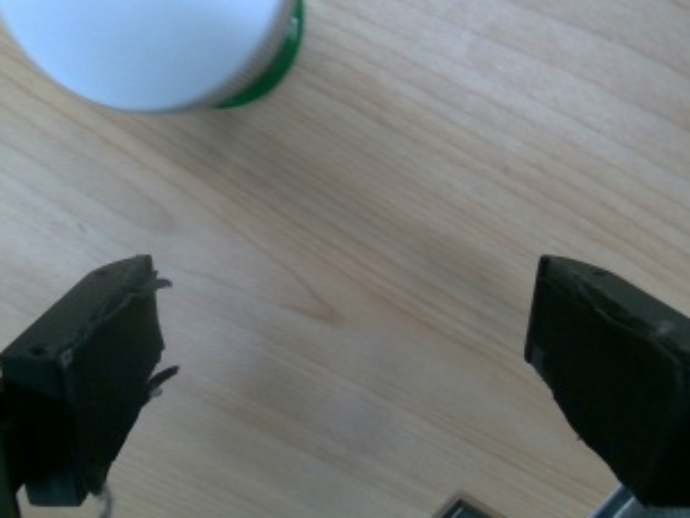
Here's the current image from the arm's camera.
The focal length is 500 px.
**The bottle @ (153, 42): more than 1.7 inches from the lens or not? True or false?**
True.

**How far is the spot at (298, 144) from me, looking through this camera in inches?**
Estimated at 4.7 inches.

**I'm trying to tell which is farther from the camera, the spot at (110, 112) or the spot at (189, 353).**
It's the spot at (189, 353).

**What depth does the camera see the spot at (253, 262) at in inches?**
5.1 inches from the camera.

